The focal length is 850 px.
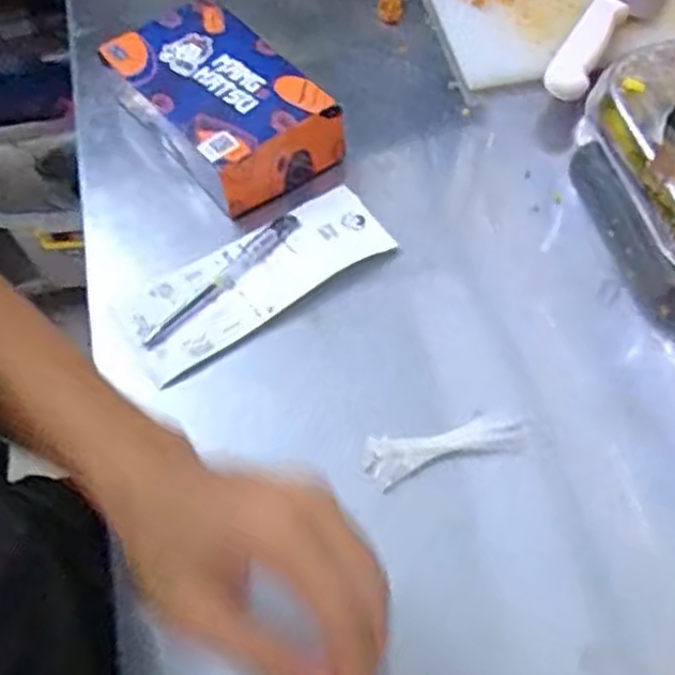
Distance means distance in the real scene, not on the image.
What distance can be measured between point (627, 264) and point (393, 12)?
31.8 cm

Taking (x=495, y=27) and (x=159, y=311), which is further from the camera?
(x=495, y=27)

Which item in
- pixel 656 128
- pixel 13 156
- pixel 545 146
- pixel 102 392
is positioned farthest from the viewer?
pixel 13 156

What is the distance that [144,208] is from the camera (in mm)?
662

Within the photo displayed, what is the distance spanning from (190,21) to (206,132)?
12.5 centimetres

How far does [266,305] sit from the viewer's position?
1.975 ft

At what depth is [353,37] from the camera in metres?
0.784

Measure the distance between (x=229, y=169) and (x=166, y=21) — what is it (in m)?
0.163

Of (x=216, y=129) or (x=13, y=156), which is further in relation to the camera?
(x=13, y=156)

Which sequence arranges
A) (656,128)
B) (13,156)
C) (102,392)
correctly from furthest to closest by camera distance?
(13,156)
(656,128)
(102,392)

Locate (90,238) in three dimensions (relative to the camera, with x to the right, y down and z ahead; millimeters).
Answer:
(-186, -75, 644)

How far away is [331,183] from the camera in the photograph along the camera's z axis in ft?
2.199

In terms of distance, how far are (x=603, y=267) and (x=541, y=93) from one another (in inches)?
6.34

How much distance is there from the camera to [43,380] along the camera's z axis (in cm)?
39.8

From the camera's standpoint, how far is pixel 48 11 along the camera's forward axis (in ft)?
3.913

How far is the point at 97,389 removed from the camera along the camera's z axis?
40.5cm

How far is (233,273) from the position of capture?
0.621m

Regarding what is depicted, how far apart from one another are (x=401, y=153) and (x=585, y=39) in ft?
0.580

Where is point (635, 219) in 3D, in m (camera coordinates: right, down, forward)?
(0.221, -0.087, 0.621)

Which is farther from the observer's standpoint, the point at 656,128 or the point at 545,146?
the point at 545,146

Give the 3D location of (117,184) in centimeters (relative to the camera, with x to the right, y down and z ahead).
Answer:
(-17.5, -12.2, 67.5)

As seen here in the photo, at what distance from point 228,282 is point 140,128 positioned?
17.5 centimetres

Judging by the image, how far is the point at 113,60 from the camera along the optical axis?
0.663 m
